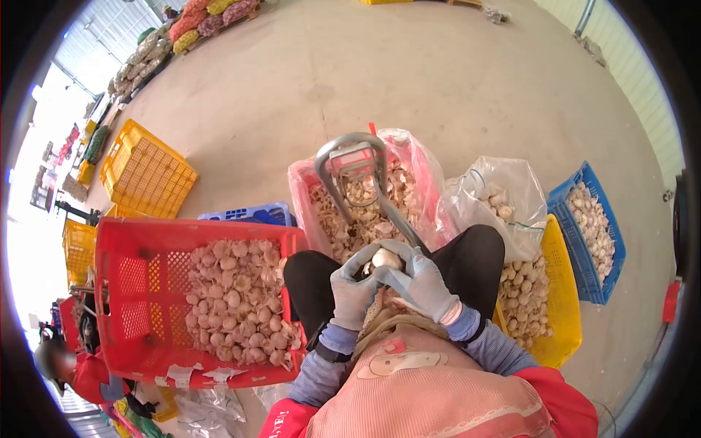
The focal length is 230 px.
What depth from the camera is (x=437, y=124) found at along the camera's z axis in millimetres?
989

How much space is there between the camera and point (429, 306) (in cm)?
31.8

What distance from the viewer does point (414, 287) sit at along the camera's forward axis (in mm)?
326

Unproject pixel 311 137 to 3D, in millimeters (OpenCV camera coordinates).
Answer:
(-187, -445, 1064)

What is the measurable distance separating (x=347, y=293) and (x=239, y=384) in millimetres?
377

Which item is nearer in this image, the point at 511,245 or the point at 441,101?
the point at 511,245

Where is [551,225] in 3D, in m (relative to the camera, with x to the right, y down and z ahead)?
(0.716, 0.000, 0.545)

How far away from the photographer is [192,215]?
101.0cm

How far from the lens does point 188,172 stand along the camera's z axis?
3.254ft

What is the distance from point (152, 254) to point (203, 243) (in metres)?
0.24

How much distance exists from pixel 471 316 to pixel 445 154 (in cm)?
86.7

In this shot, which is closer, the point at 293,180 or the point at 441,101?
the point at 293,180

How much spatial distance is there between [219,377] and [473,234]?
0.68 meters

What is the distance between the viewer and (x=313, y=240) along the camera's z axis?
64.1 centimetres

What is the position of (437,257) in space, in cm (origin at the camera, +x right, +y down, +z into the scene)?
(21.6, 7.5, 50.7)

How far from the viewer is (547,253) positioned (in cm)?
60.0

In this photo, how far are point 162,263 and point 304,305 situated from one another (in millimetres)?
559

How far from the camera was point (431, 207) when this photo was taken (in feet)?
1.98

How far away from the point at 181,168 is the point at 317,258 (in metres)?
1.00

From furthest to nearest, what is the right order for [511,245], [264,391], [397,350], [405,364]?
[264,391] → [511,245] → [397,350] → [405,364]

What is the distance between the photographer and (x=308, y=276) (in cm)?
46.9

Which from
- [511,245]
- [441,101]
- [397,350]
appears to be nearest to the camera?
[397,350]

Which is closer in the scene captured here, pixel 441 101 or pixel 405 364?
pixel 405 364
